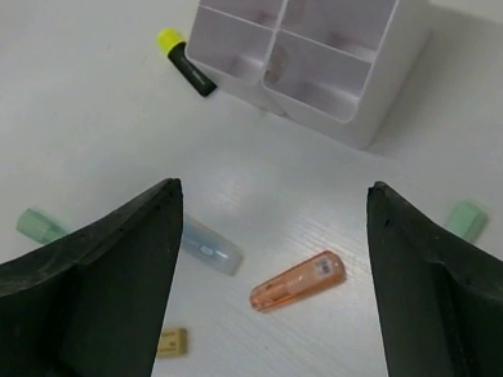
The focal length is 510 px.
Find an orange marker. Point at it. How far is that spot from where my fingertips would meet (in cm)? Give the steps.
Where the fingertips would meet: at (272, 192), depth ≈ 14.9 cm
Orange marker: at (298, 282), depth ≈ 42.8 cm
Ahead = object depth − fingertip depth = 42.8 − 14.9 = 27.9 cm
Right of the fingertips ≈ 1.1 cm
Down from the fingertips ≈ 11.2 cm
Straight-line distance = √(ahead² + right² + down²) = √(27.9² + 1.1² + 11.2²) = 30.1 cm
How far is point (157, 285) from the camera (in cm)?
12.3
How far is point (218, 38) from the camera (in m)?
0.52
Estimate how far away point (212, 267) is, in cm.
47.2
